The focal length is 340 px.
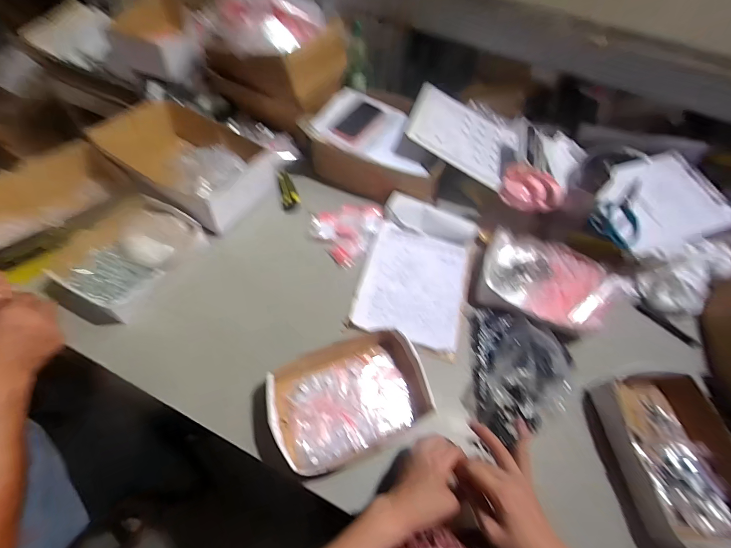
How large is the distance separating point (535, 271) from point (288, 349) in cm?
53.3

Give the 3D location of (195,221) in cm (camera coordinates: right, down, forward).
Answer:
(-35.7, -11.0, 71.4)

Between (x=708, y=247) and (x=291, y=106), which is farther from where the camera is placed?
(x=291, y=106)

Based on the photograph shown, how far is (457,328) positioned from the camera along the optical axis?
685 mm

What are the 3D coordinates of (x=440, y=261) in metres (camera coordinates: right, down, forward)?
(0.170, -0.028, 0.769)

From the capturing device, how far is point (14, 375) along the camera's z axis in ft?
1.511

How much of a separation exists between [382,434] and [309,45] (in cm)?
86.4

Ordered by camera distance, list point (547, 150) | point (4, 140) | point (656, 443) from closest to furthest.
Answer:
1. point (656, 443)
2. point (547, 150)
3. point (4, 140)

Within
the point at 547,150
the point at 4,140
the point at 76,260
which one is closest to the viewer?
the point at 76,260

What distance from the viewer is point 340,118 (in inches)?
32.97

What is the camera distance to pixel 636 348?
0.697 metres

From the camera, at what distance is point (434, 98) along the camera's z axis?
86.6 cm

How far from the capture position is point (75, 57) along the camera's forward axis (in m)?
1.093

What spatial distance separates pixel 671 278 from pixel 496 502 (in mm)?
612

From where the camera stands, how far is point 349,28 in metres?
0.961

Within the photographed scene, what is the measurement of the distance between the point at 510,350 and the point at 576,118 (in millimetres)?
766

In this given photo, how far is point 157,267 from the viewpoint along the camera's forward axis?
25.41 inches

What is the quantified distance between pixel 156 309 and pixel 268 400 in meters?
0.306

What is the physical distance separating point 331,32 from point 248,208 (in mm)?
478

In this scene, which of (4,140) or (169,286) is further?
(4,140)

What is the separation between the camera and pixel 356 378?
0.607 meters

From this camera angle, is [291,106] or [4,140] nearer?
[291,106]

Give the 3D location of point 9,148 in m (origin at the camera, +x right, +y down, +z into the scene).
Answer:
(-1.685, -0.596, 1.613)
